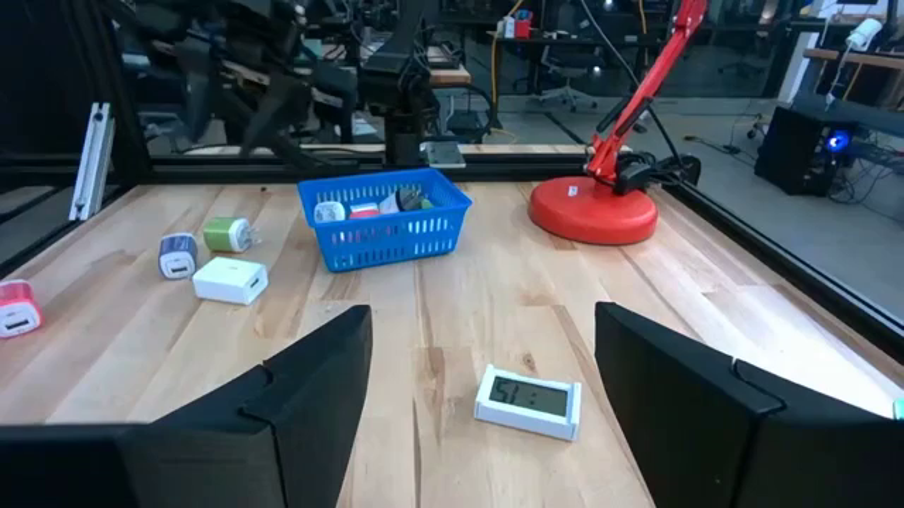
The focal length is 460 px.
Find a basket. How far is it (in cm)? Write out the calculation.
Location: (406, 234)
Edge pixels: (312, 227), (466, 208)
Span in the image = √((466 - 312)² + (227 - 208)²) = 155 px
Physical span ≈ 14.1 cm
Distance = focal length × physical span / span in the image = 460 × 14.1 / 155 = 41.8 cm
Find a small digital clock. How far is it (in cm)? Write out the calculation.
Location: (531, 404)
Edge pixels: (477, 391), (578, 412)
Span in the image = √((578 - 477)² + (412 - 391)²) = 103 px
Physical span ≈ 6.1 cm
Distance = focal length × physical span / span in the image = 460 × 6.1 / 103 = 27.2 cm
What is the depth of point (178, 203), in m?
0.564
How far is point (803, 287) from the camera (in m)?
0.421
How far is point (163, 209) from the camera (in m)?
0.546
